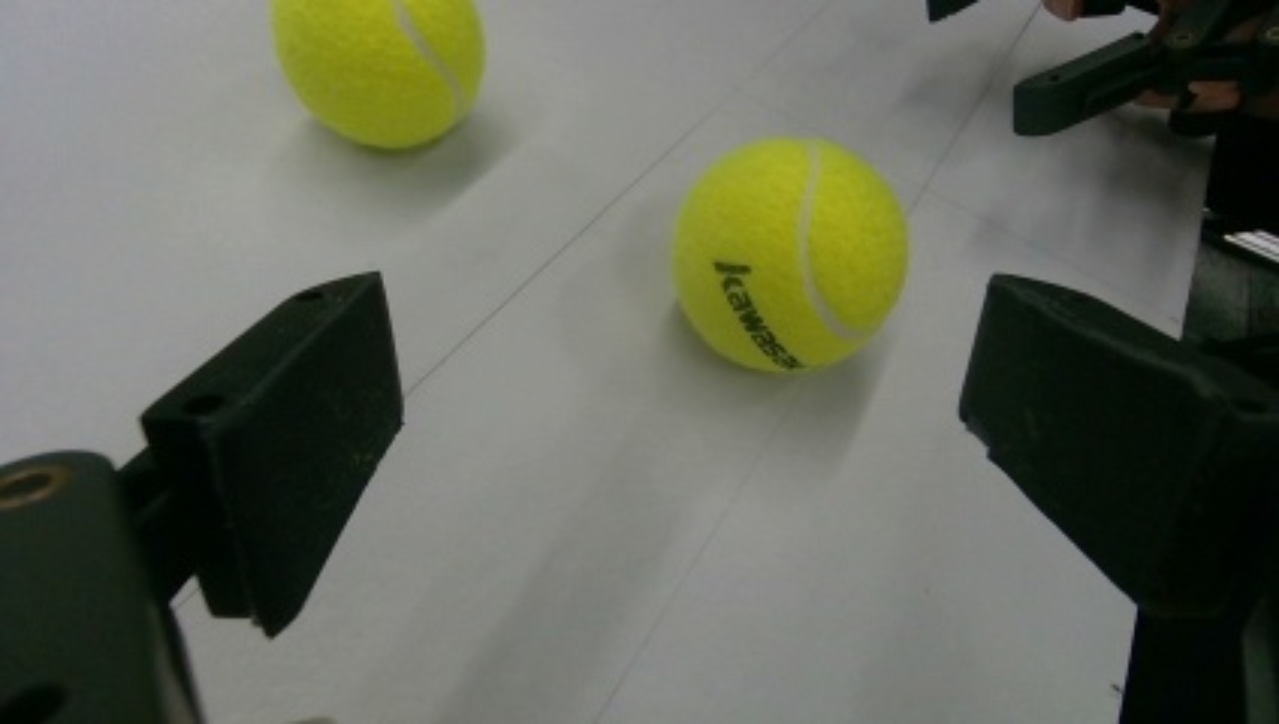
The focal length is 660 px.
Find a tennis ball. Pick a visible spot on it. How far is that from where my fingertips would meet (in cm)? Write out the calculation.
Where the fingertips would meet: at (668, 333), depth ≈ 10.8 cm
Tennis ball: at (791, 251), depth ≈ 16.0 cm
Ahead = object depth − fingertip depth = 16.0 − 10.8 = 5.2 cm
Right of the fingertips ≈ 3.3 cm
Down from the fingertips ≈ -2.2 cm
Straight-line distance = √(ahead² + right² + down²) = √(5.2² + 3.3² + (-2.2)²) = 6.5 cm
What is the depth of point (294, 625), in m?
0.149
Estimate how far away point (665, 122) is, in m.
0.270
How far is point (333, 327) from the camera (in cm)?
8.0
